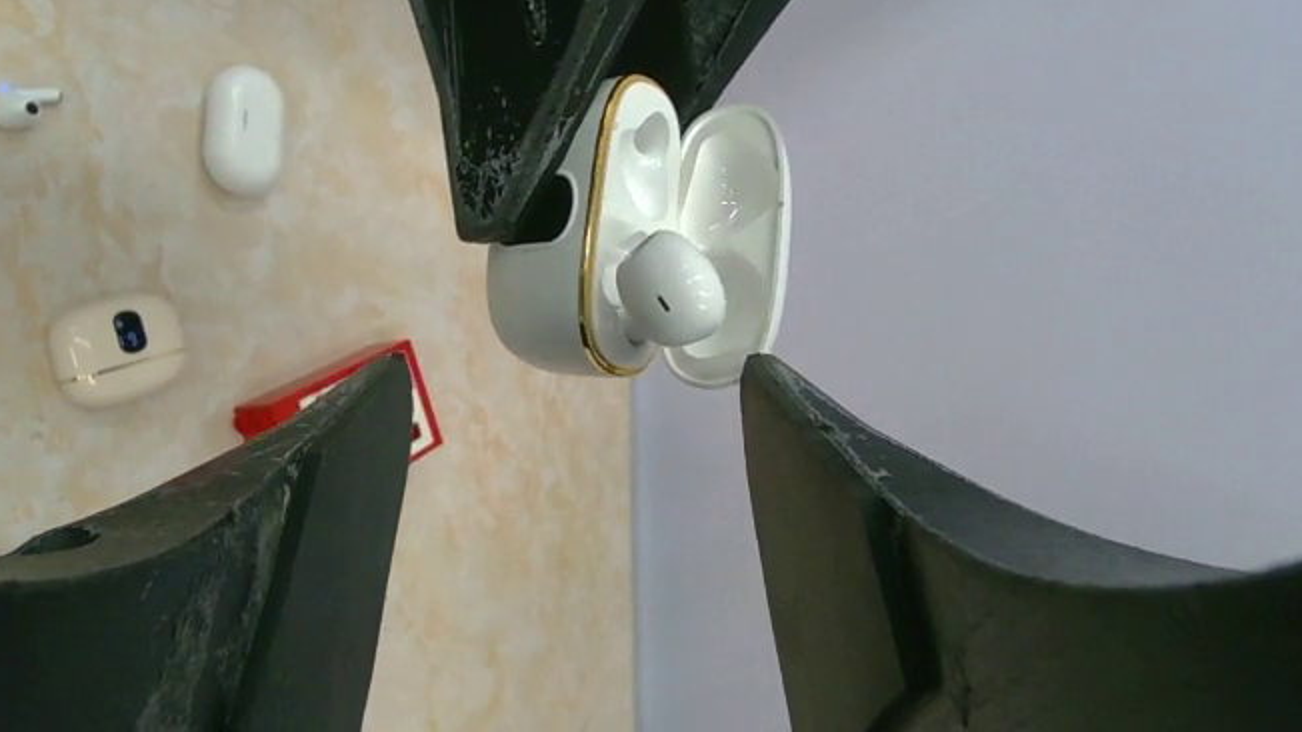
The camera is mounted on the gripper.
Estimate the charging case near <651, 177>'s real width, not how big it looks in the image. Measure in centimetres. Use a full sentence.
The real-world width of the charging case near <651, 177> is close to 4 centimetres.

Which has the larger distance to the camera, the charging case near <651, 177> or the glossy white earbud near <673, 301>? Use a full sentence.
Between the glossy white earbud near <673, 301> and the charging case near <651, 177>, the one that lies farther from the camera is the charging case.

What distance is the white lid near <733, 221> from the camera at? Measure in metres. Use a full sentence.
From the lens, the white lid near <733, 221> is about 0.16 metres away.

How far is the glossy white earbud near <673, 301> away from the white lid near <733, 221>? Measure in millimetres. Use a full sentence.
The 3D distance between the glossy white earbud near <673, 301> and the white lid near <733, 221> comes to 30 millimetres.

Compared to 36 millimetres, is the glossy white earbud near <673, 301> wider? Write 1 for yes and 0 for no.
0

